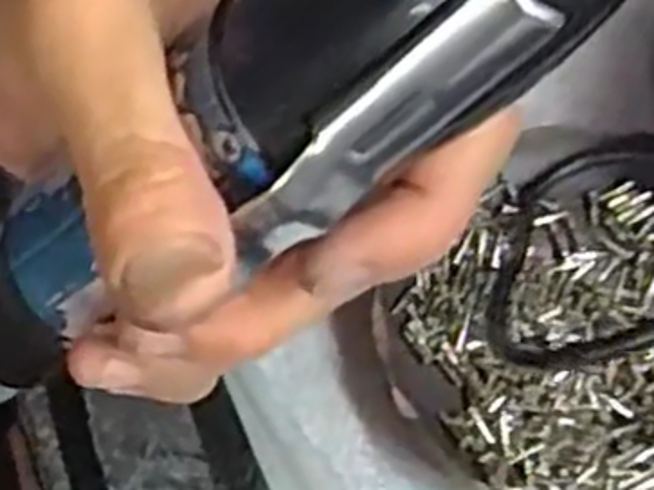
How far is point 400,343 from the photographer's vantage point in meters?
0.320

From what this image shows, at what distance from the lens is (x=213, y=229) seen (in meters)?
0.180

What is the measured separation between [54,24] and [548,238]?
193 mm

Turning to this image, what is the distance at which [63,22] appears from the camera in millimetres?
186

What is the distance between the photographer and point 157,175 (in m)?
0.179

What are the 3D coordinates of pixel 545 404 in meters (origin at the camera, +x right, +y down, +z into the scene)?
(0.057, 0.042, 0.312)

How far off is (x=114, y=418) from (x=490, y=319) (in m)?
0.106

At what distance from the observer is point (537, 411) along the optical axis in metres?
0.311

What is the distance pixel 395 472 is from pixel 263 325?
0.114 m

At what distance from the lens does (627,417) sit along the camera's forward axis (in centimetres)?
31.7

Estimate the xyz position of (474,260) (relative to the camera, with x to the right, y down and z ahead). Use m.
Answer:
(0.041, 0.005, 0.338)

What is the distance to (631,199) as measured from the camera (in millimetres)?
347

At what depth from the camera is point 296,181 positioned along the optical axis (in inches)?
7.06

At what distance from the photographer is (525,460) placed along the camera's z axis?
11.94 inches

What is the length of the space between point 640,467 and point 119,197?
0.181 meters

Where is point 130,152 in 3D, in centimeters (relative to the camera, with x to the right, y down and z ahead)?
(-3.0, -1.4, 18.1)

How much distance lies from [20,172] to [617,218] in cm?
17.5
